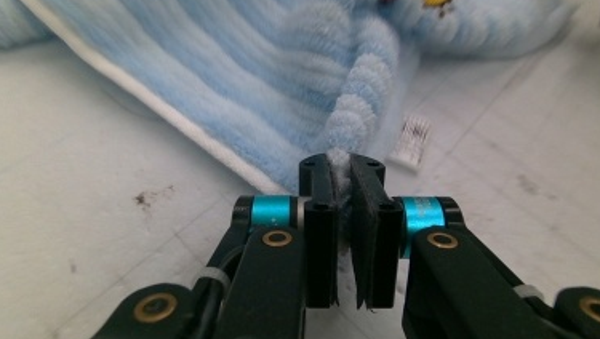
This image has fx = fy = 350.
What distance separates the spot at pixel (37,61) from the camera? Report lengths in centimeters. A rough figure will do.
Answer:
That's 14 centimeters.
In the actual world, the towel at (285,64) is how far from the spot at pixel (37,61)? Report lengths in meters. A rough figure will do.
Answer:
0.10 meters
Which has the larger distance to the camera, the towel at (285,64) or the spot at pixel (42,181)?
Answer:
The towel at (285,64) is deeper.
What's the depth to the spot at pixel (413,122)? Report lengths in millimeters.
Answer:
149 millimeters, roughly.
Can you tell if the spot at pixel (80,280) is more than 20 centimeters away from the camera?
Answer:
no
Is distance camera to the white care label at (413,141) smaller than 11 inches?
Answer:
yes
